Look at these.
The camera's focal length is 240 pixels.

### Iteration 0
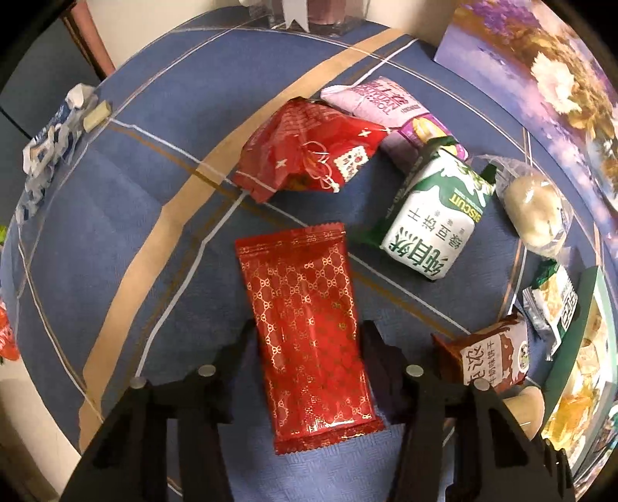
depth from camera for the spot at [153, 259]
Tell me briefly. Close to 12.9 cm.
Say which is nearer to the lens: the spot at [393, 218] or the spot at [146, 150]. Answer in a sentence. The spot at [393, 218] is closer.
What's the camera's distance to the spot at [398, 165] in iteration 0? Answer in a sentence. I'd estimate 14.0 cm.
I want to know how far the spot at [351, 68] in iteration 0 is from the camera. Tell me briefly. 17.3 cm.

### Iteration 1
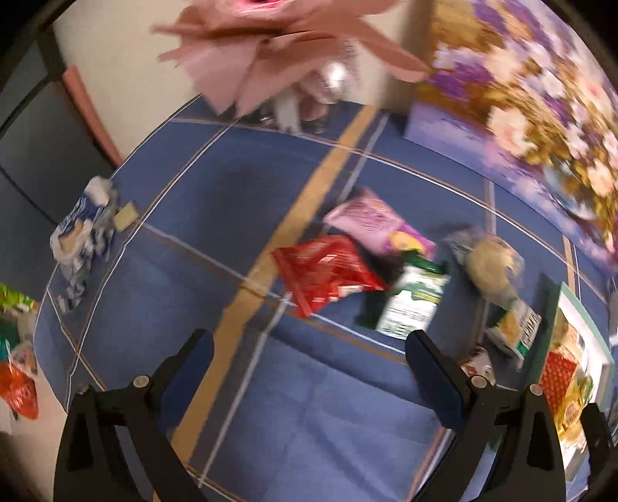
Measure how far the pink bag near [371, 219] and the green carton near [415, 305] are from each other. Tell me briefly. ~8.6 cm
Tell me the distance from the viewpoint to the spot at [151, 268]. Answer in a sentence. It's about 23.7 cm away.

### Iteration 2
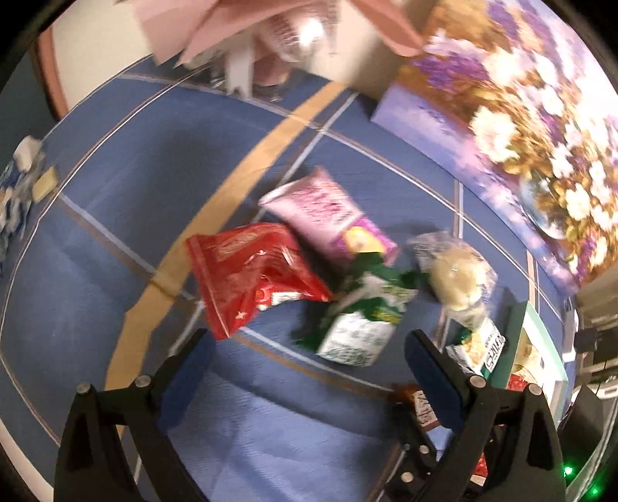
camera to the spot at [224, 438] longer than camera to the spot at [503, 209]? nope
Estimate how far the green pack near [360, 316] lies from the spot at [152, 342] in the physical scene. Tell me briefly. Close to 14.2 cm.

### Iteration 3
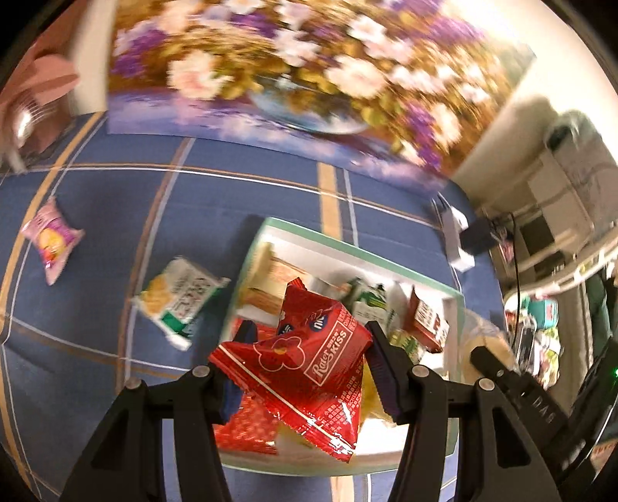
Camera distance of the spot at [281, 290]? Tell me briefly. Close to 19.2 cm.
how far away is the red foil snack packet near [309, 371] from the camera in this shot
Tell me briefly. 8.2 cm, roughly.

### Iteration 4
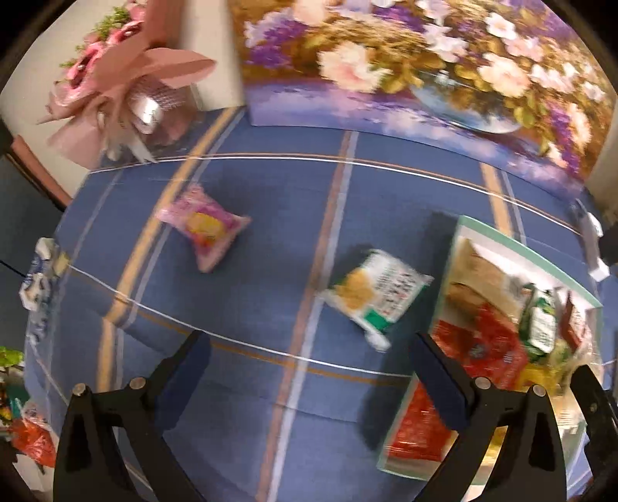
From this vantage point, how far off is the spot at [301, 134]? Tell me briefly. 29.9 cm.
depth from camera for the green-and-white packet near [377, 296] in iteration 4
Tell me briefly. 17.3 cm or so.
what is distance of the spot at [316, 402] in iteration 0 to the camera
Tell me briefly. Approximately 10.3 cm.
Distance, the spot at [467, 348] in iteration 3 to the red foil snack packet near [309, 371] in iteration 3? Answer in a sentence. They're about 15.4 cm apart.
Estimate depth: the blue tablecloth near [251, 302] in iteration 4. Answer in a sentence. The blue tablecloth near [251, 302] in iteration 4 sits about 20.9 cm away.
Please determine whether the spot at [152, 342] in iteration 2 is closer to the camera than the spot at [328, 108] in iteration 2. yep
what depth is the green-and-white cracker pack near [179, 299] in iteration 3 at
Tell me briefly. 17.3 cm.
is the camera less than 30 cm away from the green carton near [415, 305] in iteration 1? yep
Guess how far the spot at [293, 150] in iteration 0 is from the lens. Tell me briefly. Roughly 9.1 cm from the viewpoint.
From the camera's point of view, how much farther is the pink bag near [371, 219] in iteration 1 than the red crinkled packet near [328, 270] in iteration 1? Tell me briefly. By about 2.8 cm.
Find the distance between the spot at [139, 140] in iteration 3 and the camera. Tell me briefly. Close to 24.5 cm.
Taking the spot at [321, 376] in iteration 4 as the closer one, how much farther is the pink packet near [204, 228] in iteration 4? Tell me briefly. 2.9 cm farther.
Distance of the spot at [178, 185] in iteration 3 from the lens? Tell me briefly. 24.1 cm or so.
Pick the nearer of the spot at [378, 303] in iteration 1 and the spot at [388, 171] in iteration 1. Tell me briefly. Going with the spot at [378, 303] in iteration 1.
